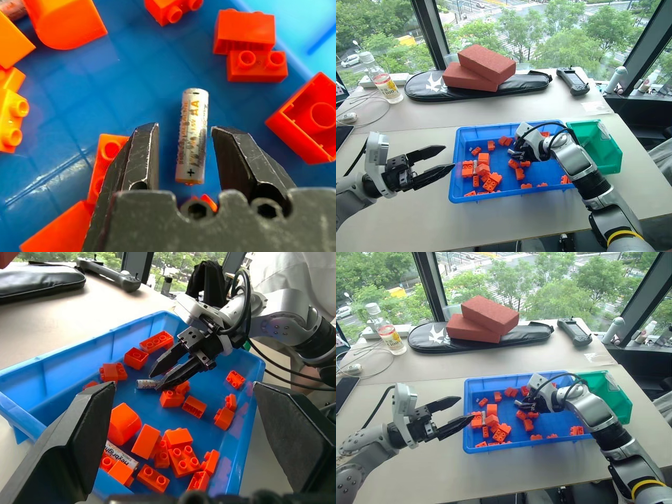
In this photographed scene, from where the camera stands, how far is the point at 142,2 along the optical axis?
6.14 inches

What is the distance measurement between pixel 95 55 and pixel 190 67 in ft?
0.202

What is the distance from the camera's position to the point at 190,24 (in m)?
0.149

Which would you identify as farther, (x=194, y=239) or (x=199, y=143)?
(x=199, y=143)

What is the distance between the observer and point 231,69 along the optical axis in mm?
128

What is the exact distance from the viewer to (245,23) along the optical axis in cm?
12.5

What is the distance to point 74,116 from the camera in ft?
0.445

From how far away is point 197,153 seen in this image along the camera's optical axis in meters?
0.112

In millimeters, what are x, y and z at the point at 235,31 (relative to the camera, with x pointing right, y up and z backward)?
(37, 52, -124)

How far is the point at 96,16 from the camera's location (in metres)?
0.133

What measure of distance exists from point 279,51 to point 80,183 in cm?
13.0

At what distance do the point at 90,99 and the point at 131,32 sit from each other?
0.052 metres

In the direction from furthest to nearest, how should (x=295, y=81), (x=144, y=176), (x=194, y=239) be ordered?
(x=295, y=81), (x=144, y=176), (x=194, y=239)

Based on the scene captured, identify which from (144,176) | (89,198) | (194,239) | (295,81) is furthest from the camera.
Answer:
(295,81)

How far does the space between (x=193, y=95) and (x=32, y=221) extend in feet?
0.353

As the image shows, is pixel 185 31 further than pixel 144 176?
Yes

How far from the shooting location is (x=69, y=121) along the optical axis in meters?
0.135

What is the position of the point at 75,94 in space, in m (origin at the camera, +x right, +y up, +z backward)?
(-0.057, 0.019, -0.139)

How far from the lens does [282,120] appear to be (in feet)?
0.356

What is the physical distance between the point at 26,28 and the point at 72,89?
0.187 feet

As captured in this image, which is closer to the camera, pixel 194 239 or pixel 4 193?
pixel 194 239

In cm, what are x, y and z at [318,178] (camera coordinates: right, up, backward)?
(7.7, -2.7, -11.6)
